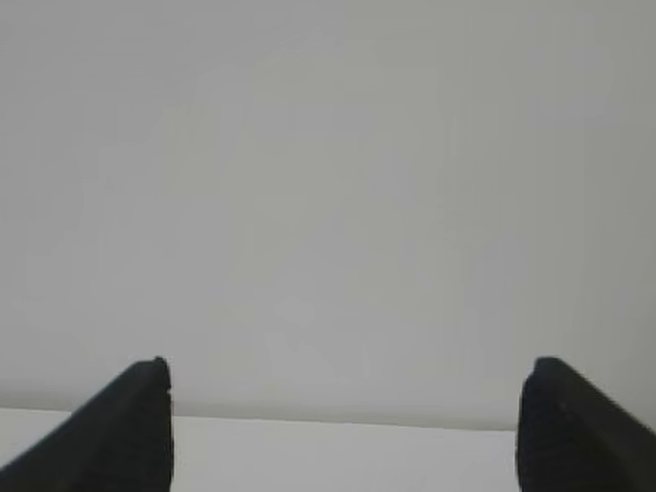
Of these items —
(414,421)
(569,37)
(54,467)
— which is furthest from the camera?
(414,421)

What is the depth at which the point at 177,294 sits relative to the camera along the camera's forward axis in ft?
2.008

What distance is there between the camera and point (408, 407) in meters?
0.651

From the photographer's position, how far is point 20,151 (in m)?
0.558

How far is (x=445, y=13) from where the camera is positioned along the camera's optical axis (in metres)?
0.493

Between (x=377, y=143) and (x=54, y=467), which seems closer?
(x=54, y=467)

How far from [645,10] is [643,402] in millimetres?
339

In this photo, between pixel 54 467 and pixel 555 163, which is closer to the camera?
pixel 54 467

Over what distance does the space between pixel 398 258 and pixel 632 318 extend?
0.205m

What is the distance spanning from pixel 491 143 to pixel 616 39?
11.2cm

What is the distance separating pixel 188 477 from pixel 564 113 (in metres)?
0.415

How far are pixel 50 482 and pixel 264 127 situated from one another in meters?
0.471

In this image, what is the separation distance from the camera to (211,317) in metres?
0.621

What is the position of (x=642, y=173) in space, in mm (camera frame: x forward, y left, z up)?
(534, -242, 56)

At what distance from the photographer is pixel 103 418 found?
9.7cm

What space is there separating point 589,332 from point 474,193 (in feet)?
0.550

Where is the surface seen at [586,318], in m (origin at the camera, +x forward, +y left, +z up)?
(0.595, -0.221, -0.062)

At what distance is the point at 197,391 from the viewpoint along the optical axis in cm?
65.8

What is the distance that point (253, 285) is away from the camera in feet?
1.979

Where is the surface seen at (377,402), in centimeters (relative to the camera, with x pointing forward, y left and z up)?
(64.9, -4.6, -14.5)

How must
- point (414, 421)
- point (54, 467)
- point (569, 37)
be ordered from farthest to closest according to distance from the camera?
point (414, 421) → point (569, 37) → point (54, 467)

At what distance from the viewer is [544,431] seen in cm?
10.6
